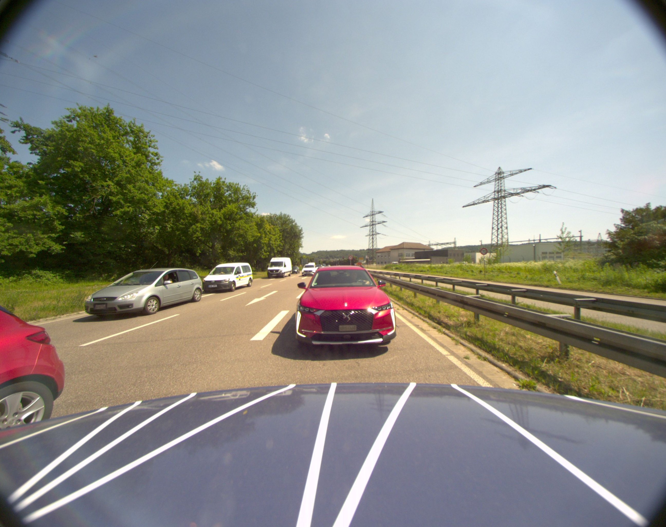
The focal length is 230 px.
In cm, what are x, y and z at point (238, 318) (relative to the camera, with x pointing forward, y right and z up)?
(754, -308, -170)

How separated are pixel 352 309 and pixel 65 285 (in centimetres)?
2183

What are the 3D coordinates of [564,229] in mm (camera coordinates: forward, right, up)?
(26294, 25903, 4099)

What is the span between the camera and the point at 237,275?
15.0 metres

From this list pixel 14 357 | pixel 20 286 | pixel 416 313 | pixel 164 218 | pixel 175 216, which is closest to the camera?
pixel 14 357

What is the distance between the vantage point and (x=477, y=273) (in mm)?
29410

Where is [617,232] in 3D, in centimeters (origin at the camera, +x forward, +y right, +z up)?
(2100, 2539, 304)

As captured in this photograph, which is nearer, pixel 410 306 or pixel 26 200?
pixel 410 306

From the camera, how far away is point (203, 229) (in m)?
20.7

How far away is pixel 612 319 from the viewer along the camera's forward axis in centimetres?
505

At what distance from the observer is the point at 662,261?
16868 millimetres

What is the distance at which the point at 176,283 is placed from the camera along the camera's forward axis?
30.7 ft

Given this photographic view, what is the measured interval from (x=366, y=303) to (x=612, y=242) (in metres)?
31.8

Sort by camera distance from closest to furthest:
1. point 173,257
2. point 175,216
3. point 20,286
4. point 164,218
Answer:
point 20,286 < point 175,216 < point 164,218 < point 173,257

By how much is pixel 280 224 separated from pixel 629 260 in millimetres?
51618

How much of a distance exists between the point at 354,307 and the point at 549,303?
18.5ft

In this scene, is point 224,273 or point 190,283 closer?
point 190,283

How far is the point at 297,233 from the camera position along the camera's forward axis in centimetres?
5382

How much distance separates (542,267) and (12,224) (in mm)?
43092

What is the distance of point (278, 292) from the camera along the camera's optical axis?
14.3 m

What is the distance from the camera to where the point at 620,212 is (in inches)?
888

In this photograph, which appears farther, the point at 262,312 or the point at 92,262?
the point at 92,262

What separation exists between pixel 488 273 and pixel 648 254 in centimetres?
1202
